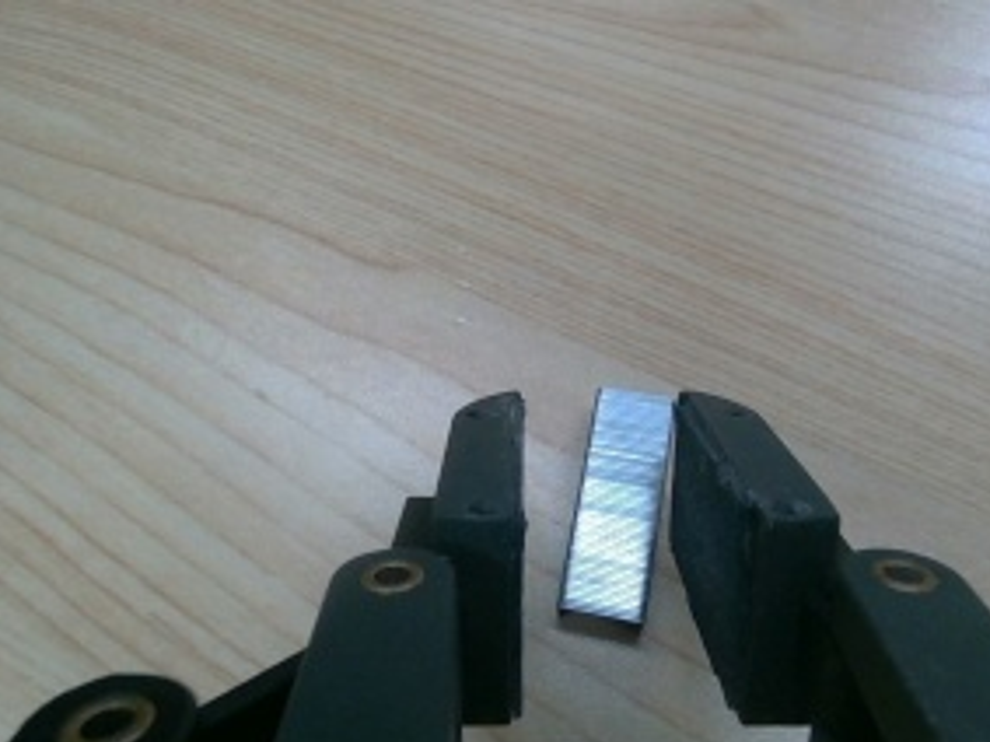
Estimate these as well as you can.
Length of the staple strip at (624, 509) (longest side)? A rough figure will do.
~3 cm
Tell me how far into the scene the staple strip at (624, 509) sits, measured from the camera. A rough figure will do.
~11 cm
